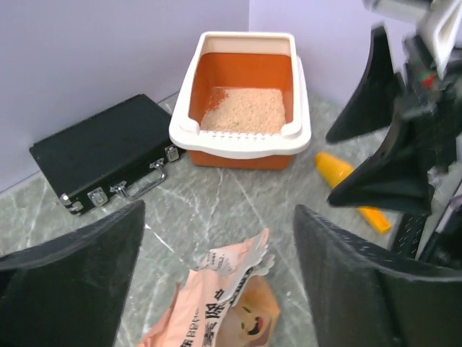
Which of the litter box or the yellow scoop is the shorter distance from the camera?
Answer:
the yellow scoop
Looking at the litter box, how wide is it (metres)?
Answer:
0.282 metres
